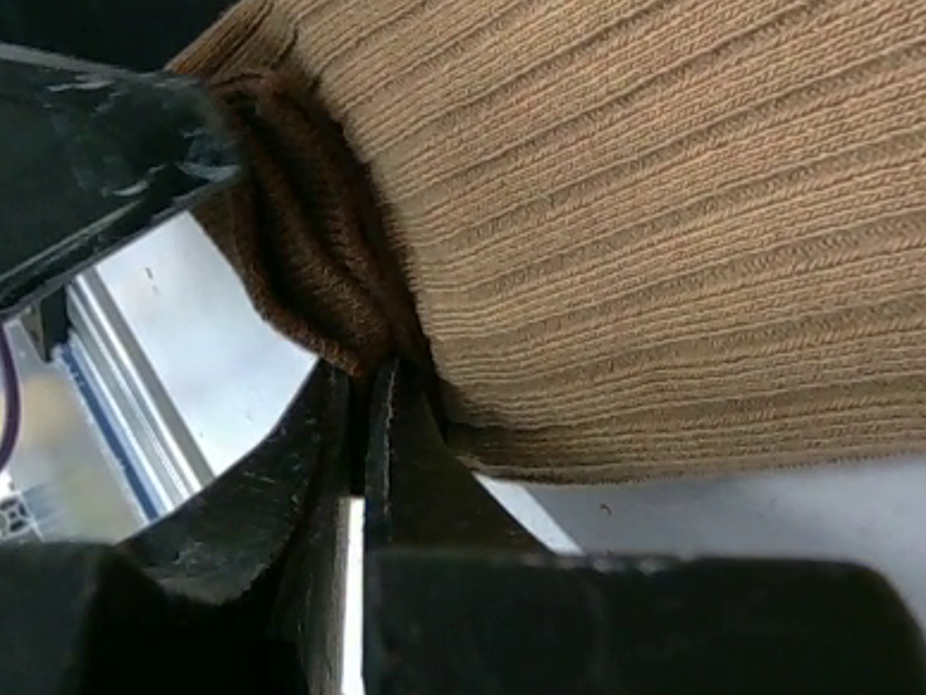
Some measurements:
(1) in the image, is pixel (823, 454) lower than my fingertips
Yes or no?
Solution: yes
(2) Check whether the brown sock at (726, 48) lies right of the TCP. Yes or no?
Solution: yes
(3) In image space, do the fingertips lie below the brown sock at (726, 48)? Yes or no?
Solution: yes
